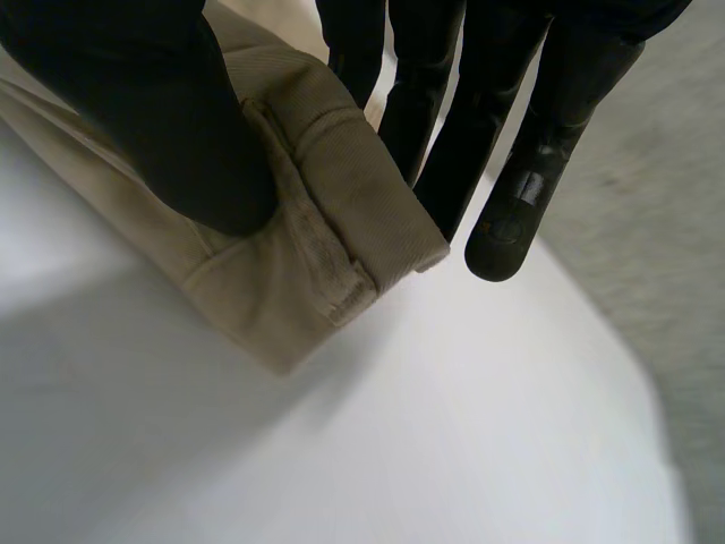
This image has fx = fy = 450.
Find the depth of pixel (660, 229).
53.0 cm

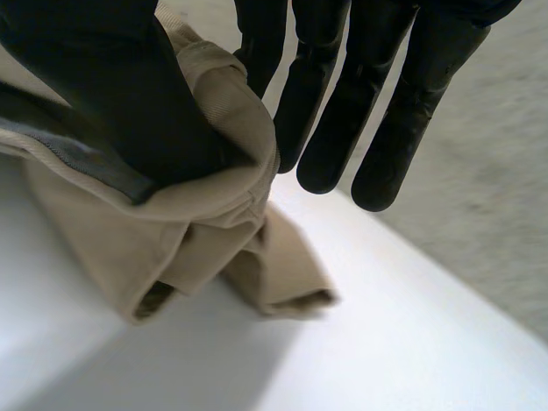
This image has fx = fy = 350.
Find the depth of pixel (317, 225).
48.8 cm

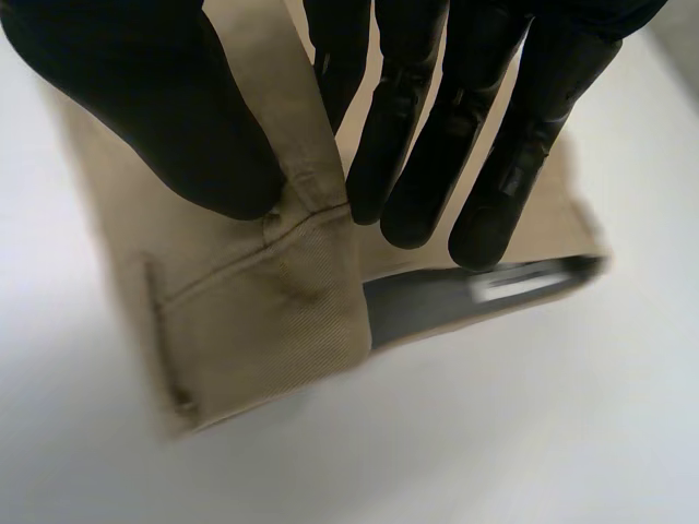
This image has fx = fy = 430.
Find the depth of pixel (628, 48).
55.5 cm

